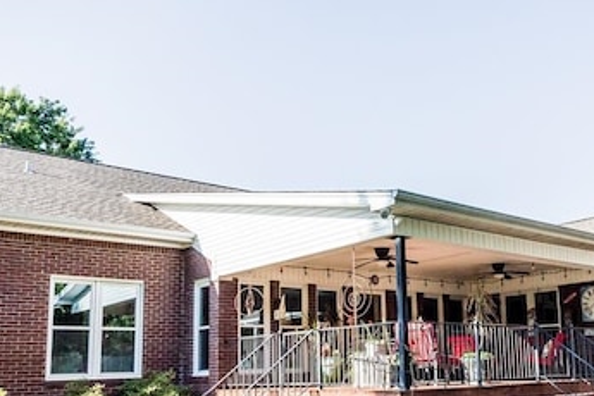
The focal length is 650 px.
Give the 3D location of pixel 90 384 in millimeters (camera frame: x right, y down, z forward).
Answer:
(-3423, 3135, 10983)

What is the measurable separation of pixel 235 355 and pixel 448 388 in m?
4.36

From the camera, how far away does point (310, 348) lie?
10.5 m

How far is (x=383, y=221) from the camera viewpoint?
8378 mm

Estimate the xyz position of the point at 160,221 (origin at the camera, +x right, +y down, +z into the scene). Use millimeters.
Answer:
(-2587, 475, 12831)

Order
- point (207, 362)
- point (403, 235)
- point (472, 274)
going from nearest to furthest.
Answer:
point (403, 235), point (207, 362), point (472, 274)

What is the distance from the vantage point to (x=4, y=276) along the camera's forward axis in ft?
35.0

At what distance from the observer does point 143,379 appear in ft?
37.4

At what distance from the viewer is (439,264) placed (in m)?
12.8

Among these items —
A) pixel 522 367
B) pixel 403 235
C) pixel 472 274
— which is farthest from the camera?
pixel 472 274

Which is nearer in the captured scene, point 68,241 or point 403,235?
point 403,235

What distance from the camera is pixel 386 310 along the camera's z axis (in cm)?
1404

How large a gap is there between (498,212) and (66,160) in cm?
984

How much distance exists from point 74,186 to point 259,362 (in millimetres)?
5210

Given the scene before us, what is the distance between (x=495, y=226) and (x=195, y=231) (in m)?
5.70

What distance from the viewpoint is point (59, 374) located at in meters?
10.9

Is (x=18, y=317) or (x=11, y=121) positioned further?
(x=11, y=121)

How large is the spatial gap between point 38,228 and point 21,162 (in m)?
3.18

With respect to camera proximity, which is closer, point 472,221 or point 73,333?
point 472,221

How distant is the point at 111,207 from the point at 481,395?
7.70 m

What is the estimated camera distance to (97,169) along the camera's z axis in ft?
49.1

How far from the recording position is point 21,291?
1075 centimetres

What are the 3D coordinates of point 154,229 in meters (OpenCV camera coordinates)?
(-2.57, 0.61, 12.11)
